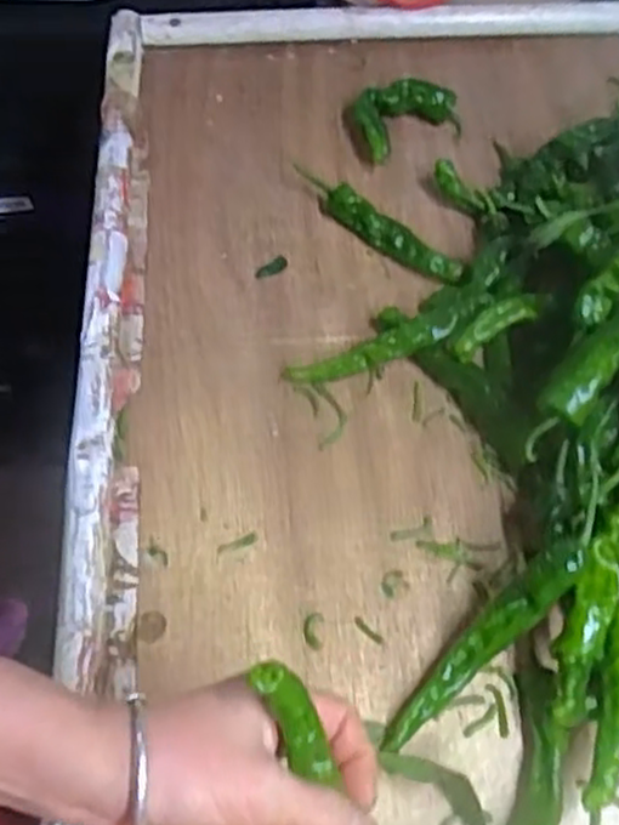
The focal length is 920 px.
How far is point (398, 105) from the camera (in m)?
0.706
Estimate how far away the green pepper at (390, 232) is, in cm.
67.0
